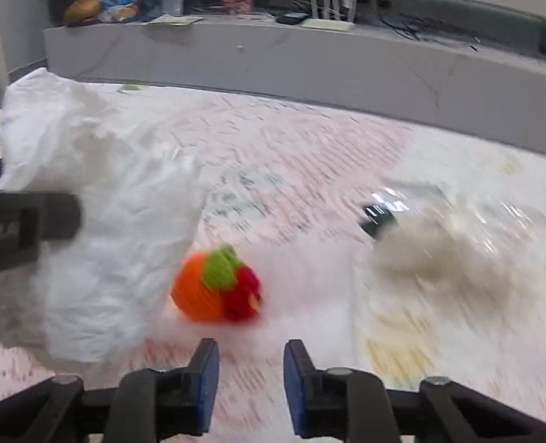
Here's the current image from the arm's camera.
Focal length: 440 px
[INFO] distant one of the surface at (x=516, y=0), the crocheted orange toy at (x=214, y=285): the surface at (x=516, y=0)
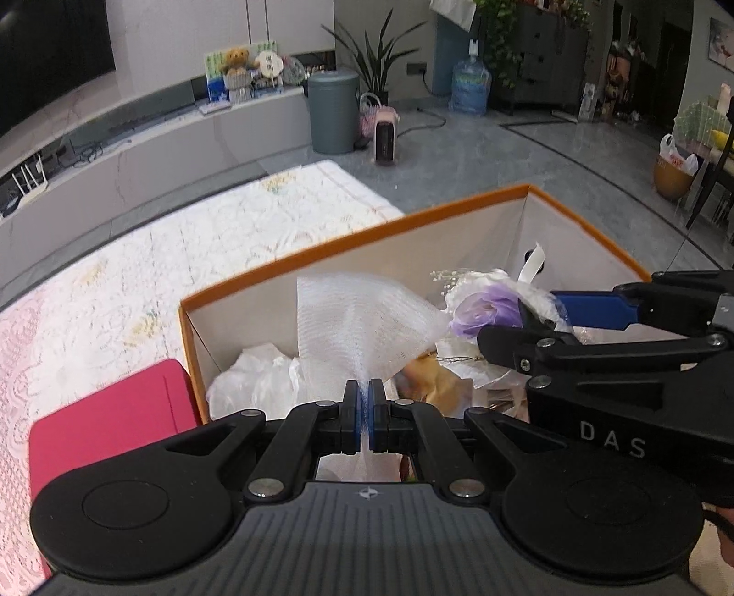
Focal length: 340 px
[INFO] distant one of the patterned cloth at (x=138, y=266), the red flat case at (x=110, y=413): the patterned cloth
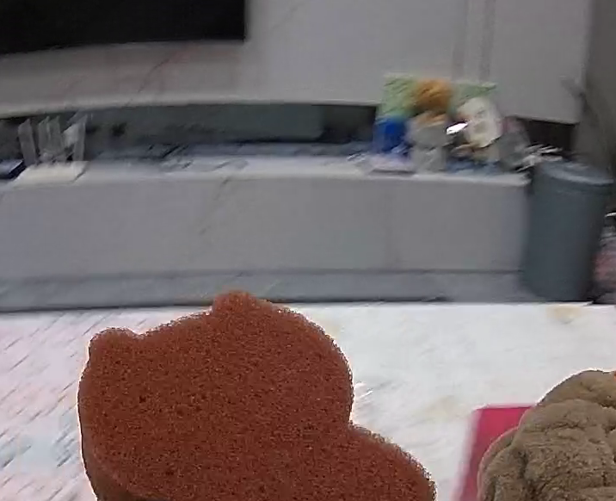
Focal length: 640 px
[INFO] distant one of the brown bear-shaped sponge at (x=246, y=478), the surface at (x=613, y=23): the surface at (x=613, y=23)
